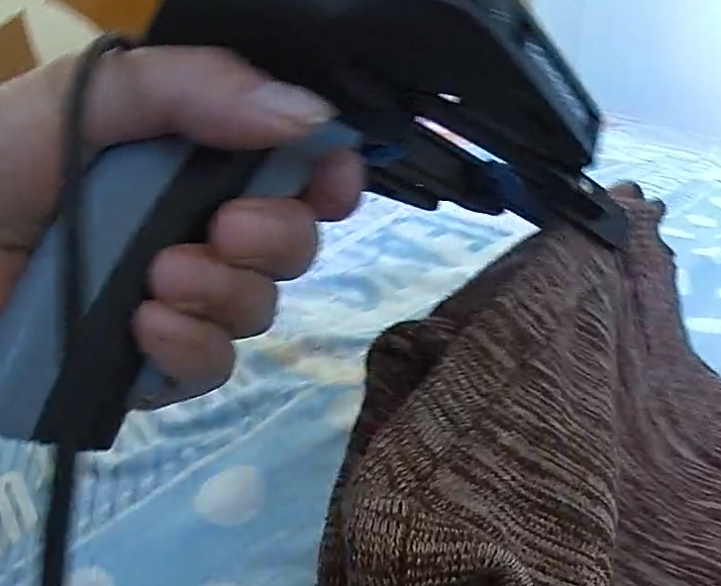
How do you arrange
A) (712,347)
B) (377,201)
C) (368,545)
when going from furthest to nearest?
(377,201)
(712,347)
(368,545)

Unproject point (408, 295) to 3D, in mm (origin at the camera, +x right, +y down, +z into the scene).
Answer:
(25, 1, 314)

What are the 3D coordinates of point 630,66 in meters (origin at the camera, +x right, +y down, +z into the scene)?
(0.816, -0.793, 1.763)

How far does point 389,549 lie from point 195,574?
0.087 metres

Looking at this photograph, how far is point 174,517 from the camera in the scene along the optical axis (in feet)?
0.594

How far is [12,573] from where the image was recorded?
15.9 cm

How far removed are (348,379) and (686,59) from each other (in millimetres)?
1876

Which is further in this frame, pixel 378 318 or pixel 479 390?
pixel 378 318

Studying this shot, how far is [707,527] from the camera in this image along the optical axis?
0.155 meters

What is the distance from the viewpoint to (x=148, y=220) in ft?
0.424

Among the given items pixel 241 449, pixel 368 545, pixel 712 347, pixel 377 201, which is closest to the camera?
pixel 368 545

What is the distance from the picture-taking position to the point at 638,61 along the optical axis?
173.9 centimetres

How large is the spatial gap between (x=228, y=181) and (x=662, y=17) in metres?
1.987

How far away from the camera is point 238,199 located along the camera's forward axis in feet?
0.449

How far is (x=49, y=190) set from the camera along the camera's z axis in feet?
0.400

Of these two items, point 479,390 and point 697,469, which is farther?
point 697,469

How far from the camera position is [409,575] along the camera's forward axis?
100mm

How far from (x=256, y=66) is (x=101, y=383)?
0.074 meters

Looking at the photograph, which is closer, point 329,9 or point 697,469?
point 329,9

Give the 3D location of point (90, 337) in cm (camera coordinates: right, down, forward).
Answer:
(-5.9, 0.6, 12.3)

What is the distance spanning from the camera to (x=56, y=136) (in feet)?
0.396

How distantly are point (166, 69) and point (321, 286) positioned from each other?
0.702 feet

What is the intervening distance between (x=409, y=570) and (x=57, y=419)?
82 mm
